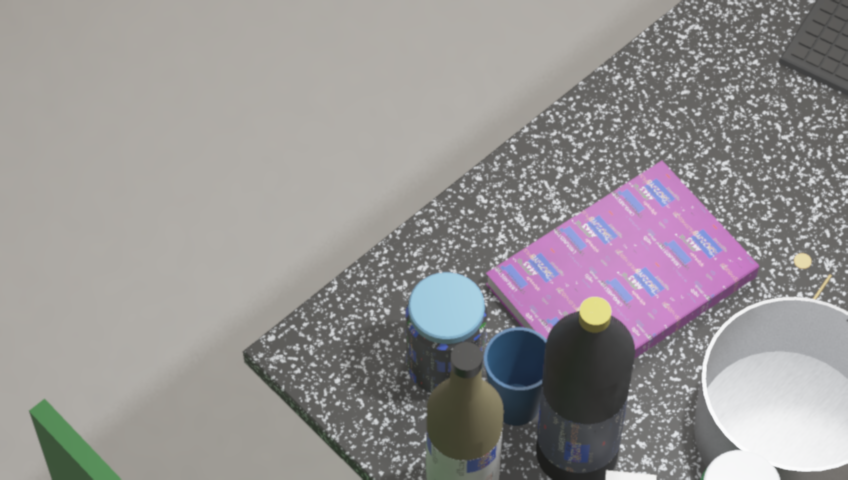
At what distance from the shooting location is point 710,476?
230.1 centimetres

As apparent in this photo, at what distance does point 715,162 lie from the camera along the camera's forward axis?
104.57 inches

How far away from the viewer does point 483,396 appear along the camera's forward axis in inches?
88.49

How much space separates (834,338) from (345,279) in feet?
1.767

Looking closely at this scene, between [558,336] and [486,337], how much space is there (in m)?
0.294

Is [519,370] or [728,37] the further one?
[728,37]

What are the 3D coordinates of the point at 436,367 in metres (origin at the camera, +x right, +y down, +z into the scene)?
(0.013, 0.134, 2.444)

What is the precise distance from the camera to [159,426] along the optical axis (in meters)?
3.389

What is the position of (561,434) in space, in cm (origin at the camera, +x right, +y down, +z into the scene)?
(13.9, 19.7, 235.2)

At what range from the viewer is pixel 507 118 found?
3.661 meters

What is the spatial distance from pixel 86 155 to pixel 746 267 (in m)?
1.396

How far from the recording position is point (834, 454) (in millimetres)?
2466

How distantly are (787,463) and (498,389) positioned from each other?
32.3 cm

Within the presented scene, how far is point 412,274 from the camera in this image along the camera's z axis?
258.2 cm

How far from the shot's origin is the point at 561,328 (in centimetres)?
225.6

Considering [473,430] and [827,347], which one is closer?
[473,430]

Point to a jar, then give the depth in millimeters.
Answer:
(442, 326), 2398 millimeters

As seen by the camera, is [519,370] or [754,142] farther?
[754,142]
